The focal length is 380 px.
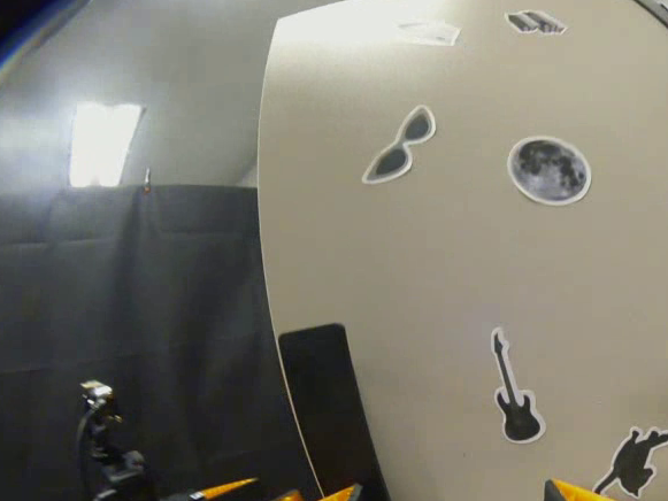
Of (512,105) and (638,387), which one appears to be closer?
(638,387)

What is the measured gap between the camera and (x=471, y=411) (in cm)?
12.9

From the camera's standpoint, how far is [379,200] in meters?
0.170

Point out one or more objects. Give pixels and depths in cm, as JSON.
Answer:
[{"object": "grey cabinet door", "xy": [537, 359], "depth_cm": 12.4}]

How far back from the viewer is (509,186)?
14.6 centimetres

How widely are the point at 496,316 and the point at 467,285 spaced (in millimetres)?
19

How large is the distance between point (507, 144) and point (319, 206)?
0.095 m

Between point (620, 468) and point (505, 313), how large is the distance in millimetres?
97

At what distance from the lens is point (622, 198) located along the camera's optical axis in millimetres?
124

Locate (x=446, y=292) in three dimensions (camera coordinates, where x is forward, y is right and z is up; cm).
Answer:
(14.6, 4.6, -1.9)

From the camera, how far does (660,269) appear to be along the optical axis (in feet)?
0.359

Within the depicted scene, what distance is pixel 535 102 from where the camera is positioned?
15.1 centimetres

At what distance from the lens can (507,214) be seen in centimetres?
14.4

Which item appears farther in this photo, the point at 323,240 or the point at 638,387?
the point at 323,240

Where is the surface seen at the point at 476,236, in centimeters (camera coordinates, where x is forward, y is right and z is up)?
(14.7, 5.9, 0.8)

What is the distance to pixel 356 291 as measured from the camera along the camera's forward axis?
0.533 feet

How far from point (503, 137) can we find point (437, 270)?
0.079 meters
